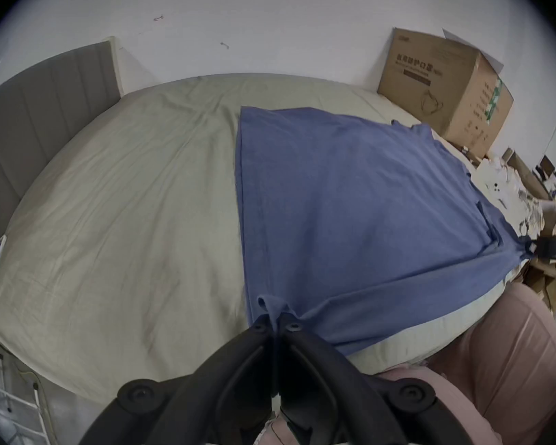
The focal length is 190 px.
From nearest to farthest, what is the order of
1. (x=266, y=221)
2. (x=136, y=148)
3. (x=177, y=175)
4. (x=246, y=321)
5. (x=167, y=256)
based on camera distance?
(x=246, y=321) → (x=167, y=256) → (x=266, y=221) → (x=177, y=175) → (x=136, y=148)

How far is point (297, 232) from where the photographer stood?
0.187 meters

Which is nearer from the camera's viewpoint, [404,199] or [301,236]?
[301,236]

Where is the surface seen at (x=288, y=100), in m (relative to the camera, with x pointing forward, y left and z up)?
(0.474, -0.031, 0.339)

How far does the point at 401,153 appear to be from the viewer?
331mm

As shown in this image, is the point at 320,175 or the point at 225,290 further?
the point at 320,175

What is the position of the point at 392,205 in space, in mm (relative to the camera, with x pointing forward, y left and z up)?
(230, -152, 25)

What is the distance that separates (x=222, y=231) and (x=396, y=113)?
2.769 ft

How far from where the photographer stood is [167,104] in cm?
44.2

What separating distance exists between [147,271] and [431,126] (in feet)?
3.617

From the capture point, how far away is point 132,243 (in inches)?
6.42

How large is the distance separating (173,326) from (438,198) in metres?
0.403

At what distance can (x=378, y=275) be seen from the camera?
0.168 m

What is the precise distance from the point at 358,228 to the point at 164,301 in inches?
7.85

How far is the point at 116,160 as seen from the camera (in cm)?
25.7

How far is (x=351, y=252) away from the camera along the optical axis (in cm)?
17.8

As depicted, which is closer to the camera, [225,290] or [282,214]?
[225,290]

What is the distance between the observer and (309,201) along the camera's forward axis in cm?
21.3

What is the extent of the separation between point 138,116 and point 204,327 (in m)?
0.567

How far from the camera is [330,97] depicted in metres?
0.568

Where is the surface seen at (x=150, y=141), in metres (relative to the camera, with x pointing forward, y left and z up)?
(0.294, 0.238, 0.157)

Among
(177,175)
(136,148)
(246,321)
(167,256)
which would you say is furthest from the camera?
(136,148)

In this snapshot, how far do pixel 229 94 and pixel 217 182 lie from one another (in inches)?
16.80
